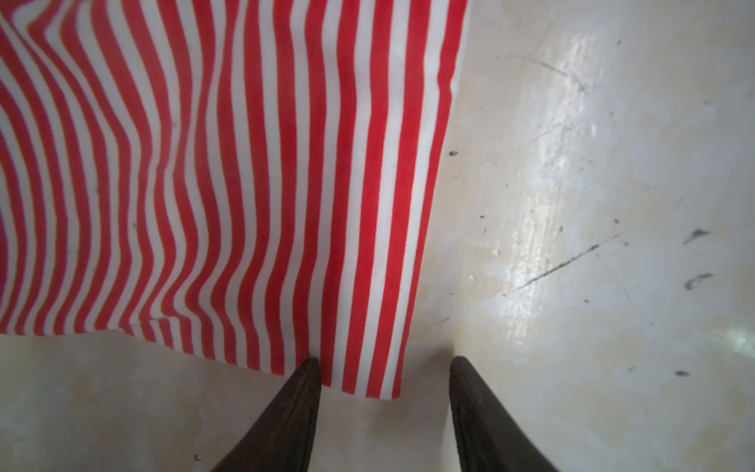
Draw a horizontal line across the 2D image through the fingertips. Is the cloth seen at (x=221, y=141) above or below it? In the 2D image, the cloth seen at (x=221, y=141) is above the fingertips.
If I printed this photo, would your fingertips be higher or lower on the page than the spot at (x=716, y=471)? The fingertips are higher in the photo.
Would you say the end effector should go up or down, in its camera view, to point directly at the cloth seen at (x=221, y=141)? In the wrist camera frame, the gripper points at the cloth by going up.
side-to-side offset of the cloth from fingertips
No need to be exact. The lateral offset of the cloth from the gripper fingertips is 0.05 metres left.
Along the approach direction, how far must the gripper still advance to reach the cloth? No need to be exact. To be level with the cloth, the gripper must still advance 0.03 metres.
